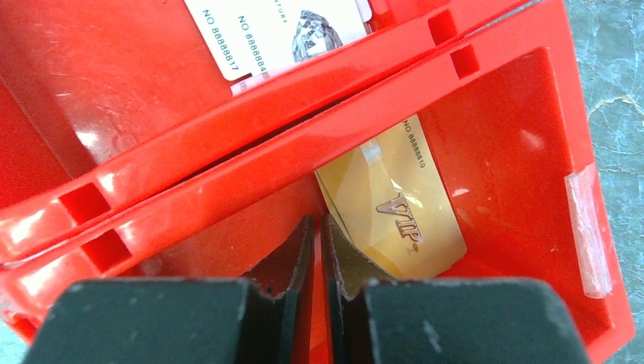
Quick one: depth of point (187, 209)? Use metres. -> 0.067 metres
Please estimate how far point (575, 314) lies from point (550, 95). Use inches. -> 3.3 inches
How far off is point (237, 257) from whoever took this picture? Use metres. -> 0.148 metres
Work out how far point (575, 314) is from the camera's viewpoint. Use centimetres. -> 11.9 centimetres
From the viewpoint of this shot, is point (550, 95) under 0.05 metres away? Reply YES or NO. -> NO
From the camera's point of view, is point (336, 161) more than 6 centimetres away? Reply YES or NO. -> YES
